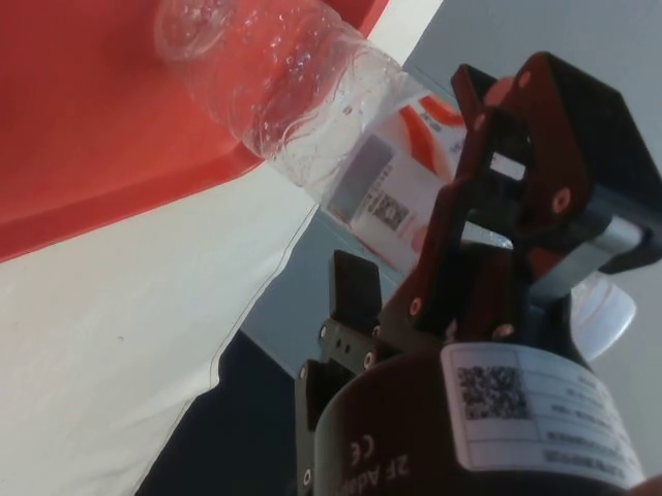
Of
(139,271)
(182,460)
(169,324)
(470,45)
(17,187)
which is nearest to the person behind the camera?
(17,187)

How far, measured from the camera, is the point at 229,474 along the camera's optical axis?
4.622ft

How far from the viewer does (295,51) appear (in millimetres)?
232

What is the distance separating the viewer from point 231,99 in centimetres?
25.3

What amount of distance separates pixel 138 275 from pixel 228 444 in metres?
1.081

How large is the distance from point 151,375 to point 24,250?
0.387 metres

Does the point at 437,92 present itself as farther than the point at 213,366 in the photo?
Yes

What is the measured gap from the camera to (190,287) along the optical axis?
0.558m

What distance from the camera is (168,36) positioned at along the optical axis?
26.6 centimetres

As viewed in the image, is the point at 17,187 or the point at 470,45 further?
the point at 470,45

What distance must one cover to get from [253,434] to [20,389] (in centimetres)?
111.7

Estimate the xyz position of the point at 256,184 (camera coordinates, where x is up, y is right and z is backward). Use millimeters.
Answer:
(61, -62, -511)

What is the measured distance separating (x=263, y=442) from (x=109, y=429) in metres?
0.872

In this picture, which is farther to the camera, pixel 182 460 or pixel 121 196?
pixel 182 460

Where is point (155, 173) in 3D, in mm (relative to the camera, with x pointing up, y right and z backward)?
(49, -101, -358)

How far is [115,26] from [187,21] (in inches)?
1.13

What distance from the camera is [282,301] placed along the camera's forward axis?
1574 mm

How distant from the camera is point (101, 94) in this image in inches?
10.88

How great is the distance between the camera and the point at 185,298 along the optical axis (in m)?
0.566

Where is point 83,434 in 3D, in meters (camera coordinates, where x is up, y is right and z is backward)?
(-0.166, -0.236, -0.600)

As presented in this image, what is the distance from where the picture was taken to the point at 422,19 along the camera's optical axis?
0.565 meters

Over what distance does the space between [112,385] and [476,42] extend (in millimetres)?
938

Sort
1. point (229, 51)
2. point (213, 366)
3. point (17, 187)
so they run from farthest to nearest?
point (213, 366), point (17, 187), point (229, 51)
